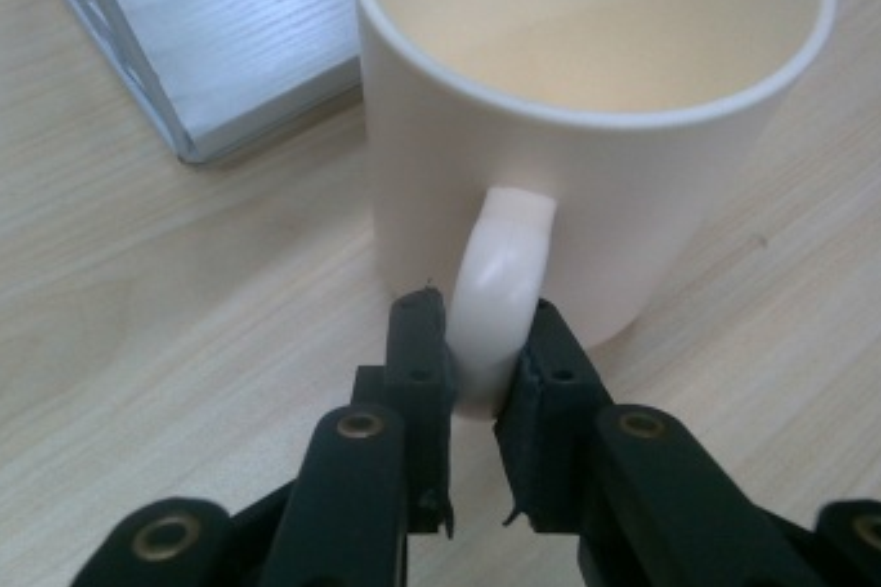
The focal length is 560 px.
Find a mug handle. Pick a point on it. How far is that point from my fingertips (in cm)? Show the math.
Where the fingertips would meet: at (462, 338), depth ≈ 11.4 cm
Mug handle: at (498, 294), depth ≈ 8.3 cm
Forward = object depth - fingertip depth = 8.3 - 11.4 = -3.1 cm
Right of the fingertips ≈ 0.3 cm
Down from the fingertips ≈ -0.8 cm
Total distance = √(forward² + right² + down²) = √((-3.1)² + 0.3² + (-0.8)²) = 3.2 cm
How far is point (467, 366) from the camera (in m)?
0.089
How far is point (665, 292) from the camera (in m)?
0.173
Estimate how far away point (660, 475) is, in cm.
6.3
